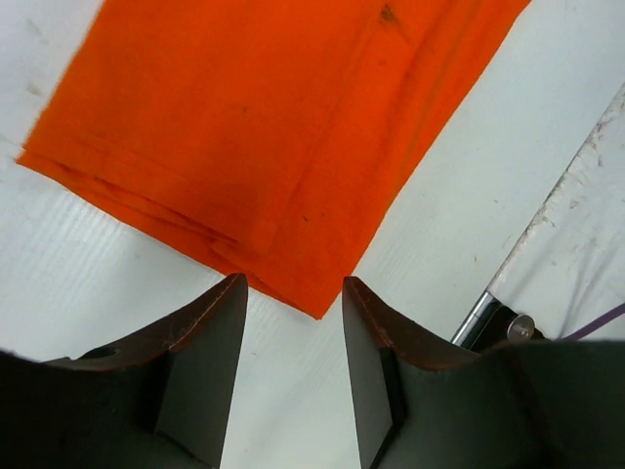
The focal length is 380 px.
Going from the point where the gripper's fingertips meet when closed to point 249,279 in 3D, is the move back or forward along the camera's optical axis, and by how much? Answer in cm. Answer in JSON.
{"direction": "forward", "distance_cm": 10.1}

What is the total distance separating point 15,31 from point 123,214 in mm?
103

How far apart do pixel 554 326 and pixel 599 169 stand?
0.143 metres

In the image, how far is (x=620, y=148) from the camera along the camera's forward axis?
319 millimetres

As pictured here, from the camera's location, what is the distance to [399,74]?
24.7cm

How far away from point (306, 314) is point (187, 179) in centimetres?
12.2

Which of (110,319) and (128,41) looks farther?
(110,319)

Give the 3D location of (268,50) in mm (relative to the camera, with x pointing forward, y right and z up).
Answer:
(221, -23, 111)

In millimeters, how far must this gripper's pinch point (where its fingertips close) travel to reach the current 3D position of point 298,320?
127

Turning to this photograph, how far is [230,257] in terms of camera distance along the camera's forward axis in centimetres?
23.8

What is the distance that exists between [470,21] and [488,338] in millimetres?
248

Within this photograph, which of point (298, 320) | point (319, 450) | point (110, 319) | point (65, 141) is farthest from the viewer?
point (319, 450)

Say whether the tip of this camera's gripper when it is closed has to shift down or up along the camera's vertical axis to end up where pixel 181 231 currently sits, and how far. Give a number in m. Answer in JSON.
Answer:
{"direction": "up", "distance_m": 0.023}

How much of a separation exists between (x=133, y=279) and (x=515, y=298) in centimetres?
29.9

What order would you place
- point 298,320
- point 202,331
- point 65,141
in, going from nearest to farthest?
point 202,331, point 65,141, point 298,320

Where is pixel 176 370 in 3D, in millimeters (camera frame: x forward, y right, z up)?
(72, -25, -25)

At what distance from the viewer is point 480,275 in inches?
12.09

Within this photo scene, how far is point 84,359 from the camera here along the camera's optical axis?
7.2 cm

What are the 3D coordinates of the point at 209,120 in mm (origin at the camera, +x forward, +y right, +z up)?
(220, -57, 69)

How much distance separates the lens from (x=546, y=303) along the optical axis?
0.335 metres

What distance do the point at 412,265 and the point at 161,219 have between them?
17.9 cm

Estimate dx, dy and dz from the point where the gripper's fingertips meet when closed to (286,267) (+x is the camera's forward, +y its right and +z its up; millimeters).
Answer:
(103, -9, -1)

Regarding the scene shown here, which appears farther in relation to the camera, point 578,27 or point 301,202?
point 578,27

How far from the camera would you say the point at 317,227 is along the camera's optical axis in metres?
0.254

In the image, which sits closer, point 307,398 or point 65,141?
point 65,141

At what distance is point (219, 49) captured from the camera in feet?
0.701

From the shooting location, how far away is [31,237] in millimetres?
212
